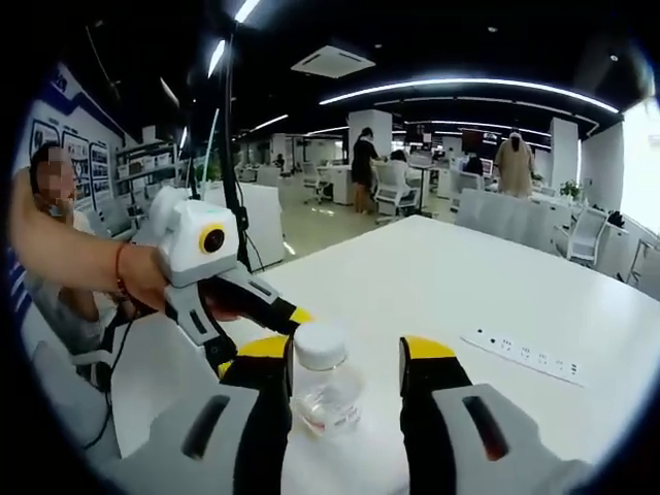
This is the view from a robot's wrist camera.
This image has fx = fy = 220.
Operator: i need the depth for point (396,211)
(a) 20 ft
(b) 10 ft
Robot: (b) 10 ft
Operator: How much distance separates the camera from point (402,324)? Report lengths in feet.
Robot: 1 ft
Operator: Depth comparison between the bottle at (324,384) and point (275,174): which is farther?
(a) point (275,174)
(b) the bottle at (324,384)
Robot: (a) point (275,174)
Operator: Give me the depth of point (385,355). Report lengths in feet.
Robot: 1 ft
Operator: Check which of point (393,192) and point (501,161) is farther from the camera.
(a) point (393,192)
(b) point (501,161)
Robot: (a) point (393,192)
